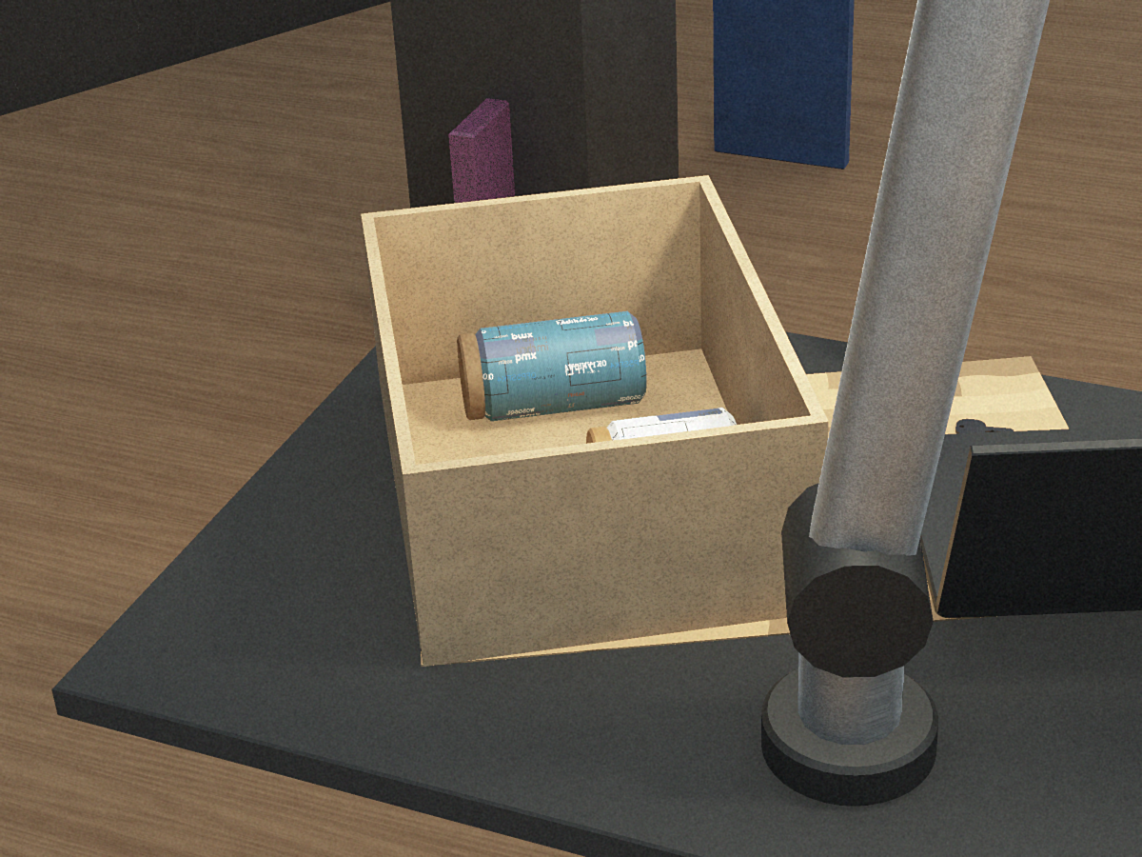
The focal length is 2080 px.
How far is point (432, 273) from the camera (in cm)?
178.7
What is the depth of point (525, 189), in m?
3.057
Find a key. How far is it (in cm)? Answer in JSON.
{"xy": [976, 427], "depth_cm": 174.4}
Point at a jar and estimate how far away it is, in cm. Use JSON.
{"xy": [552, 367], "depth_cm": 173.9}
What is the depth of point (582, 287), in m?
1.817
